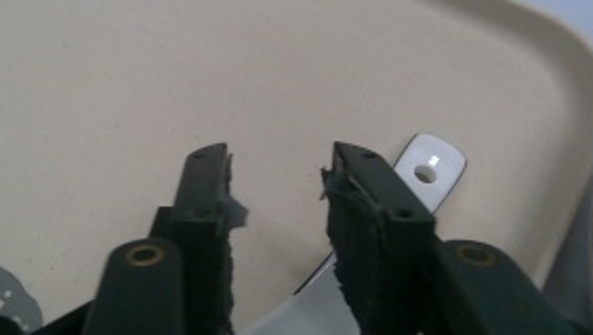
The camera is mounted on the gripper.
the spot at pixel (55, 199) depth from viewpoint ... 137 millimeters
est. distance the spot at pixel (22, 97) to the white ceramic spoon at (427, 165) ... 142 millimeters
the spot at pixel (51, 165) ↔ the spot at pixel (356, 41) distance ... 116 millimeters
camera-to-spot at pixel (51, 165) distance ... 142 millimeters
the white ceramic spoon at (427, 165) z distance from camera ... 148 millimeters
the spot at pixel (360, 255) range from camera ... 84 millimeters
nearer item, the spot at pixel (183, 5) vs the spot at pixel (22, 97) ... the spot at pixel (22, 97)
